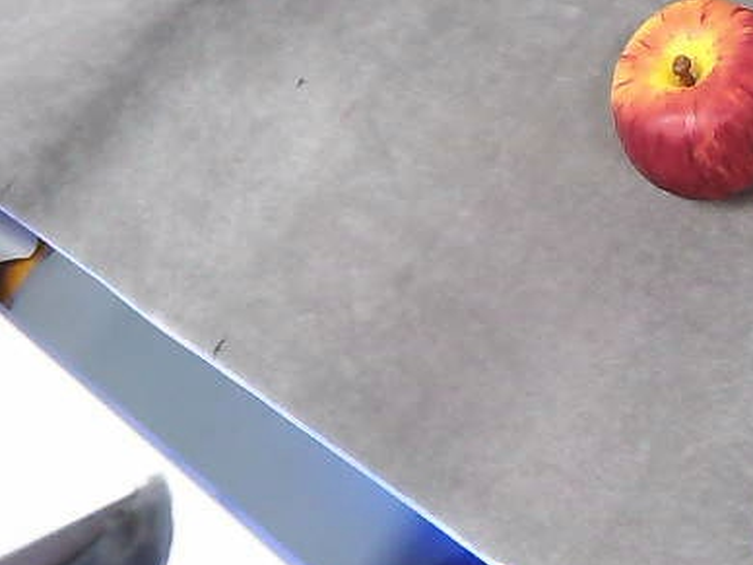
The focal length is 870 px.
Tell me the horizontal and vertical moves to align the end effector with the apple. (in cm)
8.3 right, then 4.2 up
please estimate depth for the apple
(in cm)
32.3
